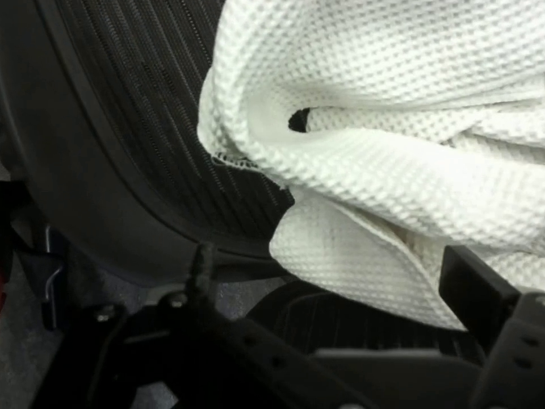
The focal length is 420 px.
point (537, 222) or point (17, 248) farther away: Point (17, 248)
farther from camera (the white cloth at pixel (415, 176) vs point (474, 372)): The white cloth at pixel (415, 176)
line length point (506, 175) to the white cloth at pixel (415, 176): 1.7 inches
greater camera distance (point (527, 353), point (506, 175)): Point (506, 175)
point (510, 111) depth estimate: 7.7 inches
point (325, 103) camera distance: 8.2 inches
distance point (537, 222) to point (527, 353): 4.9 inches
